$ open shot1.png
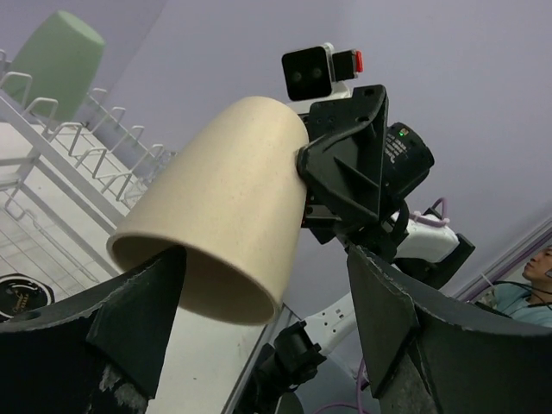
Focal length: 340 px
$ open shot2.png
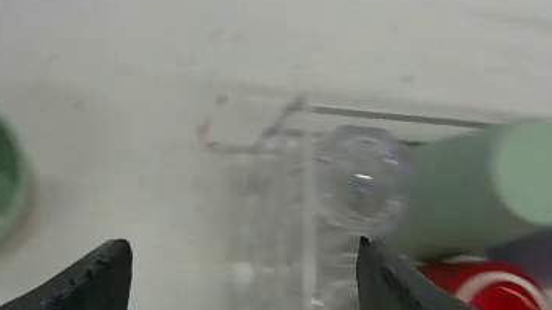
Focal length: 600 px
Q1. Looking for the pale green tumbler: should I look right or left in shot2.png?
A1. Right.

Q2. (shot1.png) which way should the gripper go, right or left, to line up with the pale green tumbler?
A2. Left.

